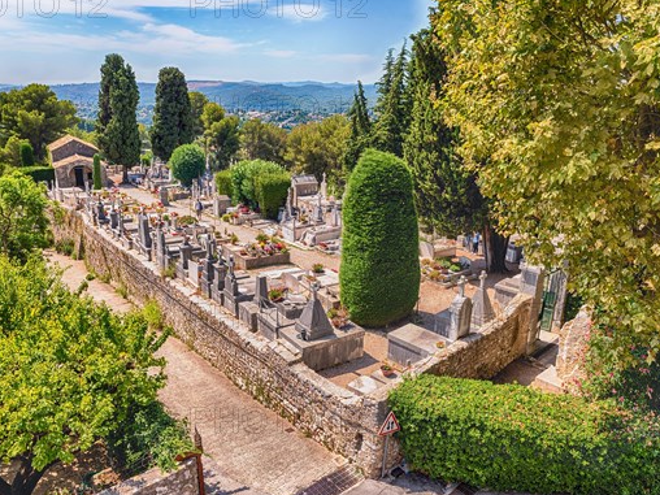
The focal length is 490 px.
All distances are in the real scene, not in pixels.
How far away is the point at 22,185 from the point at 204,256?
7.17 meters

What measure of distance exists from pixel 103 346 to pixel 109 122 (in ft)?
131

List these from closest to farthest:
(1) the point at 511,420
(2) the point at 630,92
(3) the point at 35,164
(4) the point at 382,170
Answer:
(2) the point at 630,92
(1) the point at 511,420
(4) the point at 382,170
(3) the point at 35,164

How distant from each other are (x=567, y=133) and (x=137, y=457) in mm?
8335

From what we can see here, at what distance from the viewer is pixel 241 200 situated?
32.9 meters

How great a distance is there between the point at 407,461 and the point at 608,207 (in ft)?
18.5

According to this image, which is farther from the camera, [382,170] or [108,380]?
[382,170]

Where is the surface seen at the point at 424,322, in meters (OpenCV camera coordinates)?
(2.99, 2.40, 15.79)

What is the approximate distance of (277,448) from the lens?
10.3 meters

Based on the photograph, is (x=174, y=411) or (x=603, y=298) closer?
(x=603, y=298)

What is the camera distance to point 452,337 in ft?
38.5

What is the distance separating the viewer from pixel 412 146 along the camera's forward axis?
66.5ft

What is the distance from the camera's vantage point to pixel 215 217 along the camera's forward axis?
106 feet

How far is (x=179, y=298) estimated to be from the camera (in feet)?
52.1

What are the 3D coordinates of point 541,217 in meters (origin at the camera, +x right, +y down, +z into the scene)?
(3.84, -0.54, 9.10)

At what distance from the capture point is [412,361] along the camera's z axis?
12.3m

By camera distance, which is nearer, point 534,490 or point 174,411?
point 534,490

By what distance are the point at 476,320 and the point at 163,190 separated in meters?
28.1

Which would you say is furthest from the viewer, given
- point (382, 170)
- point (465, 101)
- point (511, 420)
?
point (382, 170)

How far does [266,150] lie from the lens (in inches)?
2243

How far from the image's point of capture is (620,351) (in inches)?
306

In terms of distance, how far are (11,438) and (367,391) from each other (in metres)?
6.82

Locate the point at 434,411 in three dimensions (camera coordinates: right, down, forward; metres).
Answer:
(1.80, 2.82, 8.55)
